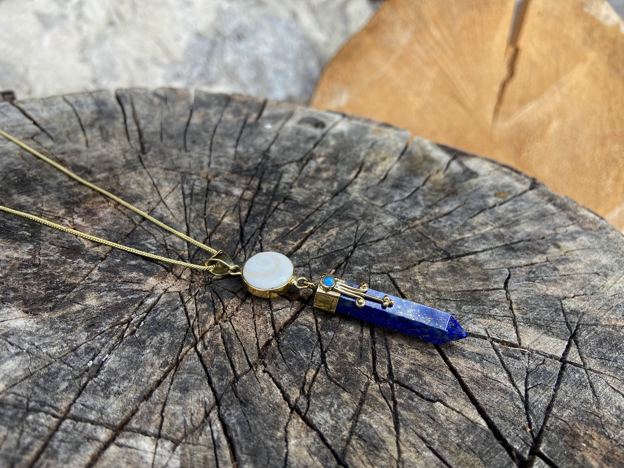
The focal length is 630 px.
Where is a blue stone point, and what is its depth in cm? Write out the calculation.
Location: (404, 317)
Edges: (323, 281), (467, 333)
Span in pixels = √((467 - 323)² + (333 - 281)²) = 153 px
Actual span ≈ 3.7 cm
Depth = focal length × actual span / span in pixels = 630 × 3.7 / 153 = 15.2 cm
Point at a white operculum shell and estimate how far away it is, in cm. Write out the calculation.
Location: (267, 270)
Edges: (242, 273), (294, 269)
Span in pixels = √((294 - 242)² + (273 - 269)²) = 52 px
Actual span ≈ 1.3 cm
Depth = focal length × actual span / span in pixels = 630 × 1.3 / 52 = 15.8 cm
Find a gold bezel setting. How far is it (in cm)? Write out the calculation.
Location: (268, 291)
Edges: (246, 289), (289, 288)
Span in pixels = √((289 - 246)² + (289 - 288)²) = 43 px
Actual span ≈ 1.1 cm
Depth = focal length × actual span / span in pixels = 630 × 1.1 / 43 = 16.1 cm
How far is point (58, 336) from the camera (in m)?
0.150
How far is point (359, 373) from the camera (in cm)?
14.9
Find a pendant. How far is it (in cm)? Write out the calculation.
Location: (351, 299)
Edges: (216, 254), (467, 334)
Span in pixels = √((467 - 216)² + (334 - 254)²) = 263 px
Actual span ≈ 6.6 cm
Depth = focal length × actual span / span in pixels = 630 × 6.6 / 263 = 15.8 cm
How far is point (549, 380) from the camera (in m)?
0.149
